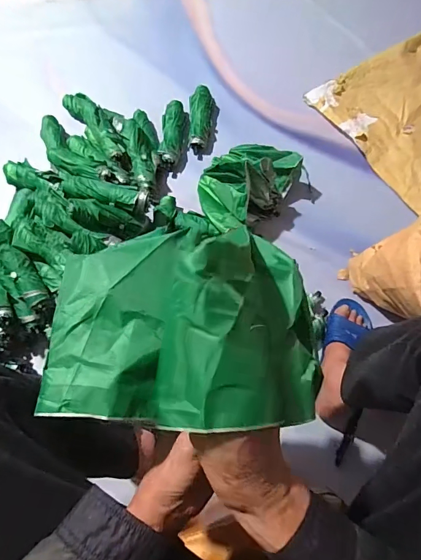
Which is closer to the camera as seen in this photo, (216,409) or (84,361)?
(216,409)

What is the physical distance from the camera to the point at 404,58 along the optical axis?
3.784 ft

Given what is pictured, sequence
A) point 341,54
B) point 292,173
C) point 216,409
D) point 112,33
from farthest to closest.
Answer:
point 341,54 > point 112,33 > point 292,173 > point 216,409

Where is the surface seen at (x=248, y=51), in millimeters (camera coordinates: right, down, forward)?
(147, -874, 1453)

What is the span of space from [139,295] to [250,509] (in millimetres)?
198

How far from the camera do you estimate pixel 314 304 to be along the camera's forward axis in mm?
904

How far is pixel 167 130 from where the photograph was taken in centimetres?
104.3

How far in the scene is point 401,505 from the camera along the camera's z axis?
0.349m

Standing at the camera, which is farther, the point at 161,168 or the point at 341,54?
the point at 341,54

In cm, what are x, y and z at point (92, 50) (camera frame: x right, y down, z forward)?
(-40.5, -79.3, 131.1)

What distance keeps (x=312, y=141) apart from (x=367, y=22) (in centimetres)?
65.7

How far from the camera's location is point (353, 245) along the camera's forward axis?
3.252ft

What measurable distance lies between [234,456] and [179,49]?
4.233 feet

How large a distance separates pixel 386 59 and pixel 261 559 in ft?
4.327

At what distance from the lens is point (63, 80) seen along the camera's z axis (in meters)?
1.343

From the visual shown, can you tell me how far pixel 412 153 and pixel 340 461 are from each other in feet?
2.695

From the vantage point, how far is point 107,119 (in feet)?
3.376

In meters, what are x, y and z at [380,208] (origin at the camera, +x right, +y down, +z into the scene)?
(0.451, -0.189, 1.006)

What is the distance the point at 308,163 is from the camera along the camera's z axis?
1.053 metres

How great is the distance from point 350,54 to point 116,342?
1.525 m

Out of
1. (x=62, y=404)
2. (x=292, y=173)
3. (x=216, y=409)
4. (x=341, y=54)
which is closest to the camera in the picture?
(x=216, y=409)

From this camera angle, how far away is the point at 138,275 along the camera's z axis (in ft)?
1.183

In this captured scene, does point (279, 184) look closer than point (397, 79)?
Yes
